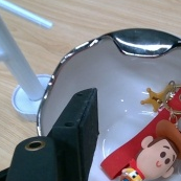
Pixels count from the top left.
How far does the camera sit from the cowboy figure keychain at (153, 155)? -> Approx. 16.5 centimetres.
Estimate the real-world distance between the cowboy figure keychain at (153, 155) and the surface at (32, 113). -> Approx. 14.9 centimetres.
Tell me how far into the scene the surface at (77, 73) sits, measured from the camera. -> Approx. 19.1 centimetres.
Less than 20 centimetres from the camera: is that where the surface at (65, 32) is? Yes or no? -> No.
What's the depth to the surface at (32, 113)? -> Approx. 26.4 centimetres.
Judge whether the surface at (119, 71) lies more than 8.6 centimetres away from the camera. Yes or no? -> Yes.
